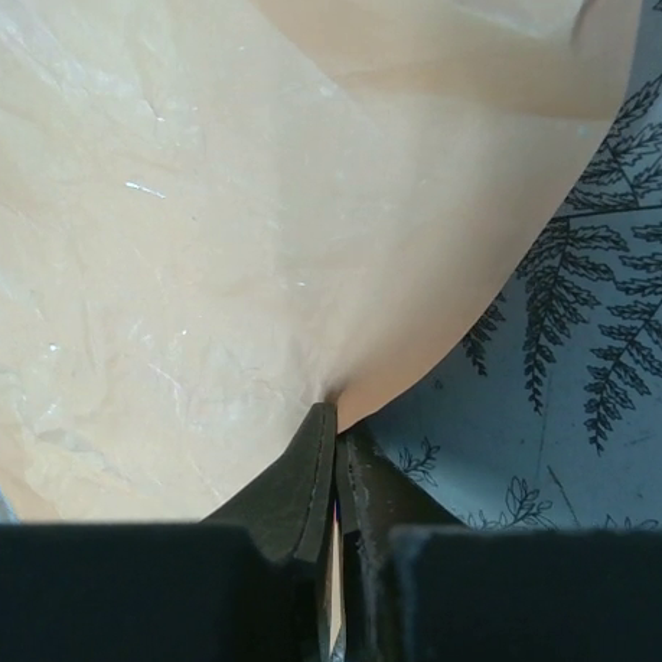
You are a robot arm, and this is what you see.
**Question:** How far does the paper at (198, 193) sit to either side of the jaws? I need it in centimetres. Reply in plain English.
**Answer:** The left/right gap between the gripper fingers and the paper at (198, 193) measures 3.4 centimetres left.

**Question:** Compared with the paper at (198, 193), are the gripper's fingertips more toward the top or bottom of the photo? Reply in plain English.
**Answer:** The gripper's fingertips are nearer the bottom of the photo than the paper at (198, 193).

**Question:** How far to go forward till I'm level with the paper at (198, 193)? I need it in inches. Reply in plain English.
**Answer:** Depth-wise, along the approach, the paper at (198, 193) lies in front of the fingers by 1.7 inches.

